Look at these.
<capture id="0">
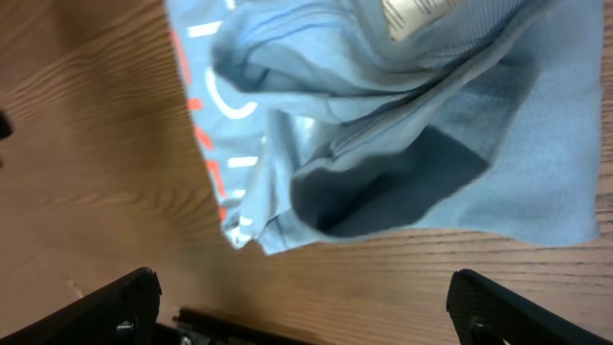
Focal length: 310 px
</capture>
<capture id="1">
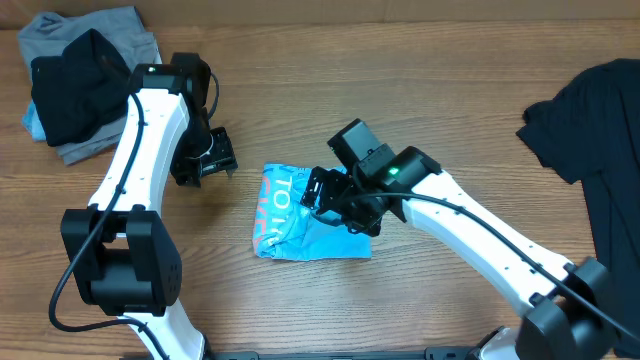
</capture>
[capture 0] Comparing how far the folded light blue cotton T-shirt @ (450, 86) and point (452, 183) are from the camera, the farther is point (452, 183).
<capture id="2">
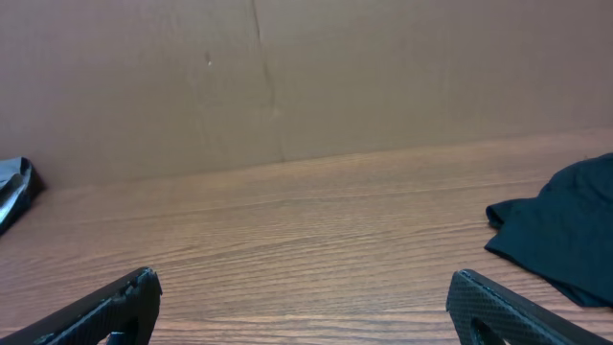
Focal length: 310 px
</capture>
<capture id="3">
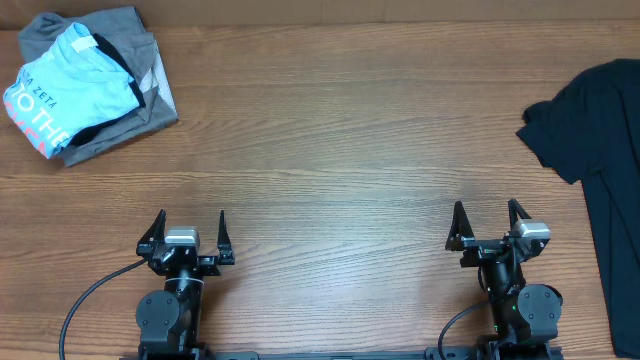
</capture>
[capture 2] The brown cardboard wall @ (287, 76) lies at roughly 22.3in from the camera.
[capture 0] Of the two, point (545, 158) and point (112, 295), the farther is point (545, 158).
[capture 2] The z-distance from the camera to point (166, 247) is 17.3in.
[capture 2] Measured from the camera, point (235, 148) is 25.2in away.
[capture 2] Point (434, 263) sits 13.3in from the camera.
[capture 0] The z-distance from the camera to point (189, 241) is 14.4in.
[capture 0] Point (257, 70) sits 6.4in from the camera.
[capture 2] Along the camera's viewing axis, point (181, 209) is 21.1in out.
